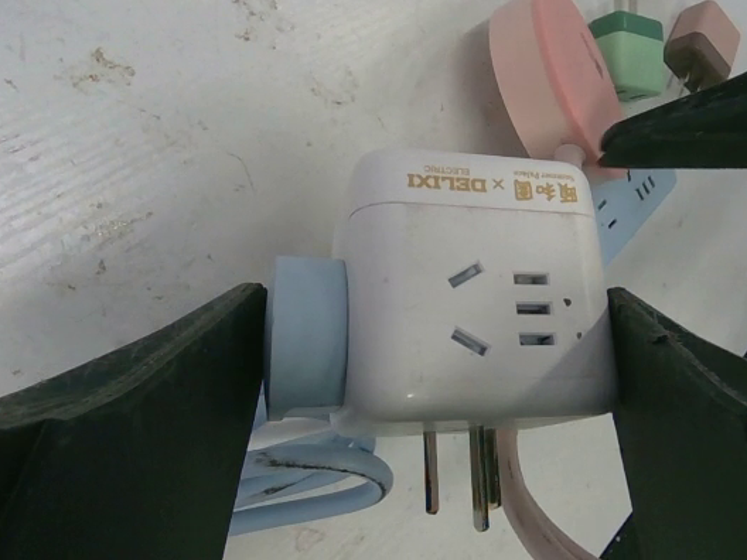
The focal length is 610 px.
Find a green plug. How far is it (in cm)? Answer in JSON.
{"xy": [628, 36], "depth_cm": 35.1}
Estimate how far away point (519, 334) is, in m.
0.12
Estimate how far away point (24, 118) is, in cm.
21.4
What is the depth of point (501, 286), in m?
0.12
